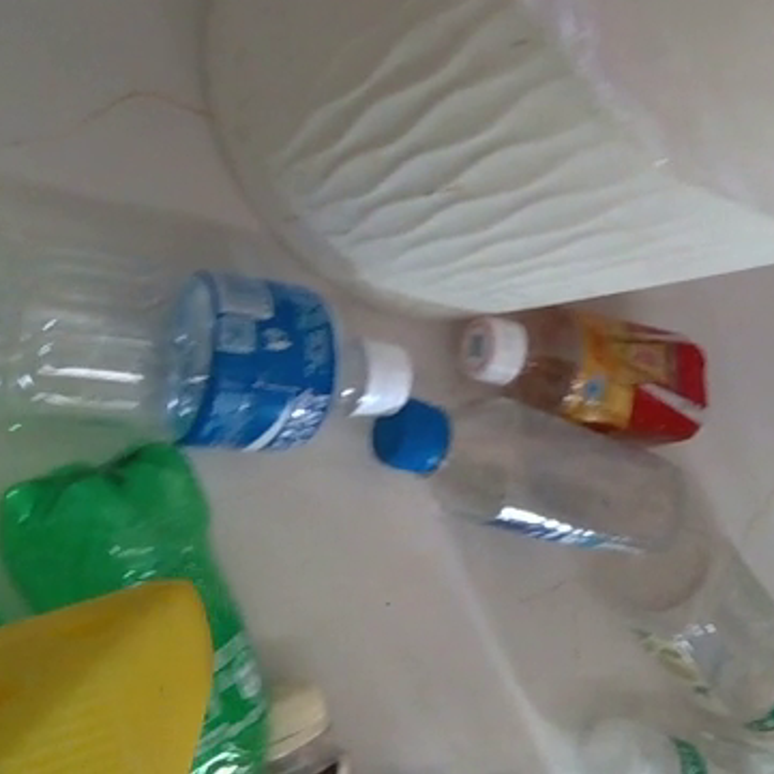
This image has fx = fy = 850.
**Question:** Going to the green plastic bottle @ <88, 530> after the red-labelled bottle @ <627, 380>, would the gripper head right or left?
[A] right
[B] left
**Answer:** B

**Question:** To list the green plastic bottle @ <88, 530> ahead of the red-labelled bottle @ <627, 380> when naming things across the image from one edge to the other, which edge, left or right, do you begin at?
[A] right
[B] left
**Answer:** B

**Question:** If a photographer sorted just the red-labelled bottle @ <627, 380> and the green plastic bottle @ <88, 530> into near and far layers, would the red-labelled bottle @ <627, 380> go in the background or the foreground?
[A] the background
[B] the foreground
**Answer:** A

**Question:** If the red-labelled bottle @ <627, 380> and the green plastic bottle @ <88, 530> were lined up directly in front of the lens without changing how far each is from it, which would stay fully visible, the green plastic bottle @ <88, 530> or the red-labelled bottle @ <627, 380>?
[A] the red-labelled bottle
[B] the green plastic bottle
**Answer:** B

